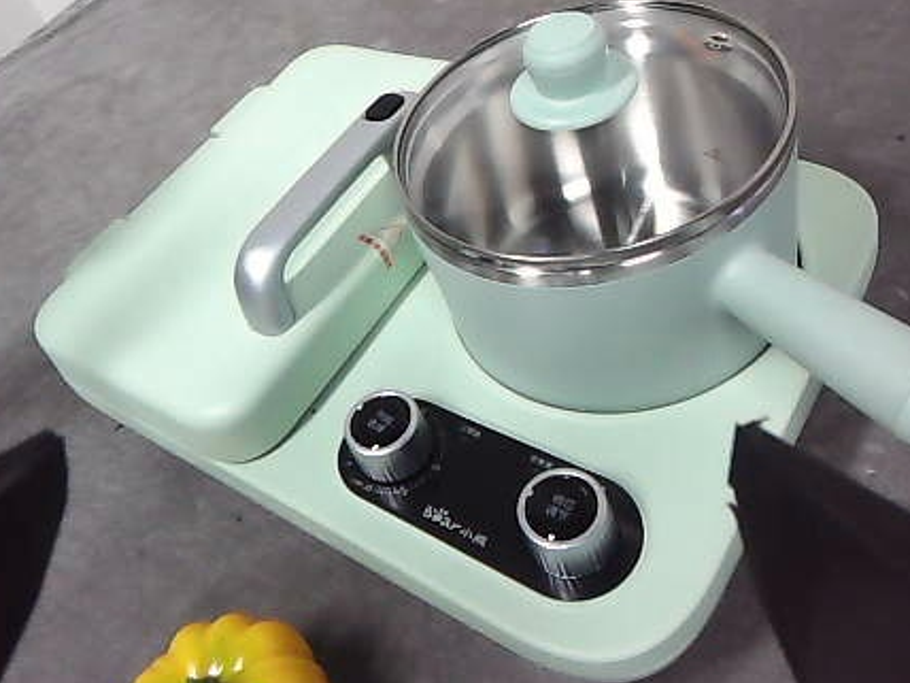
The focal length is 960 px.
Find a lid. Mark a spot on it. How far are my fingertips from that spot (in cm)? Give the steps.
Where the fingertips would meet: at (405, 459), depth ≈ 12.3 cm
Lid: at (609, 135), depth ≈ 37.2 cm
Forward = object depth - fingertip depth = 37.2 - 12.3 = 24.9 cm
Right of the fingertips ≈ 8.1 cm
Down from the fingertips ≈ -6.6 cm
Straight-line distance = sqrt(forward^2 + right^2 + down^2) = sqrt(24.9^2 + 8.1^2 + (-6.6)^2) = 27.0 cm
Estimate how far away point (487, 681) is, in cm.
38.1
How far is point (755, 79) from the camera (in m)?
0.36
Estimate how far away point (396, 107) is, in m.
0.46
